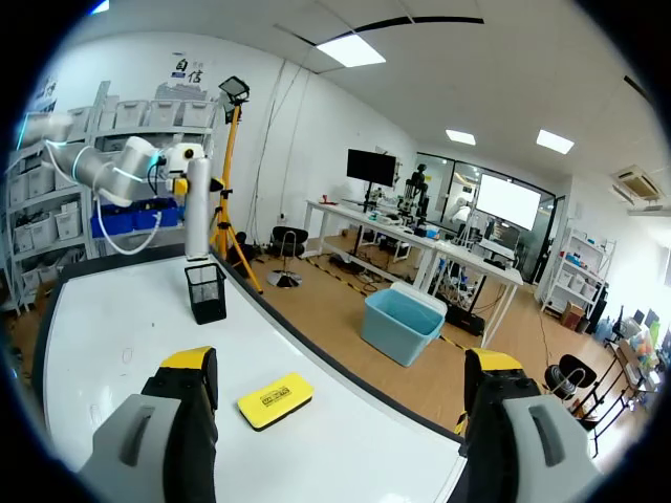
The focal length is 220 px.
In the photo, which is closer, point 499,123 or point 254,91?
point 254,91

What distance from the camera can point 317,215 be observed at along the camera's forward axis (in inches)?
138.00

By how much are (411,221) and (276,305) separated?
1.971m

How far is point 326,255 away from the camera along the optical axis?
3.089 m

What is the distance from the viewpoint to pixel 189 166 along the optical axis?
0.295 metres

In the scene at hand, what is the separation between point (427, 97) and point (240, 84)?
109.44 inches

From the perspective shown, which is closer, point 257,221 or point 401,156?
point 257,221

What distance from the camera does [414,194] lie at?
3.279 m

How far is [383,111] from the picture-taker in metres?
3.652

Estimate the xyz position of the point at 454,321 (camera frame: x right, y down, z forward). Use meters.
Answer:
(1.137, 0.648, 1.943)

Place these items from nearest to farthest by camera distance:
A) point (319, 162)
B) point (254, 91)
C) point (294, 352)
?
point (294, 352) → point (254, 91) → point (319, 162)

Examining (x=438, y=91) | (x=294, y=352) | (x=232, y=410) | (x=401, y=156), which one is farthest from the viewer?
(x=401, y=156)

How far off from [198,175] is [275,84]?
277.1 cm

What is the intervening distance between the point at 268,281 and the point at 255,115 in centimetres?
195.7

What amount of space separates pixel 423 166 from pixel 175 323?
412.1 cm

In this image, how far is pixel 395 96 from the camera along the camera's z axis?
2.842m

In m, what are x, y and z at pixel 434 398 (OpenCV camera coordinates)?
(0.593, 0.902, 1.099)

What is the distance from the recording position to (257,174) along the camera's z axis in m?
2.477

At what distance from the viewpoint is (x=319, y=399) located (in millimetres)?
290

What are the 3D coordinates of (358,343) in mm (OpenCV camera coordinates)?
(126, 640, 1544)

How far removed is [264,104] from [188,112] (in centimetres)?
121.7

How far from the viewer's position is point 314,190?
3.281 m
